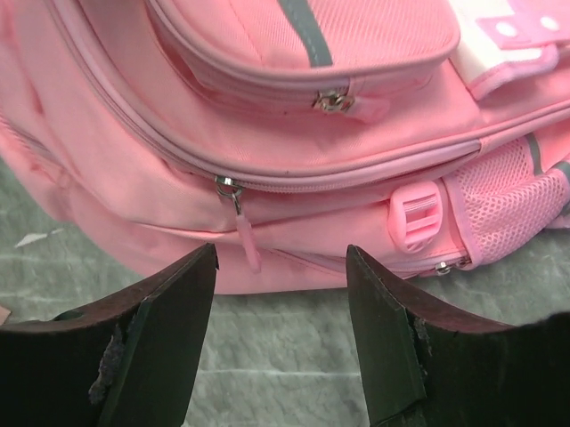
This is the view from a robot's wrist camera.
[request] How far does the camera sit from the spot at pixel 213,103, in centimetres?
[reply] 14.0 centimetres
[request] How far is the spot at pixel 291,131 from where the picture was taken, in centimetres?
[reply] 15.1 centimetres
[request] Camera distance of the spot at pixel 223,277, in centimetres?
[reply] 20.5 centimetres
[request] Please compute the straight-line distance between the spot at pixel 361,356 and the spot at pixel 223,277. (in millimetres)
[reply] 111 millimetres
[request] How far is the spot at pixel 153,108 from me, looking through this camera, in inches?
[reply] 5.4 inches
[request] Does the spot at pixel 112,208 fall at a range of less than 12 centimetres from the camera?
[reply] no
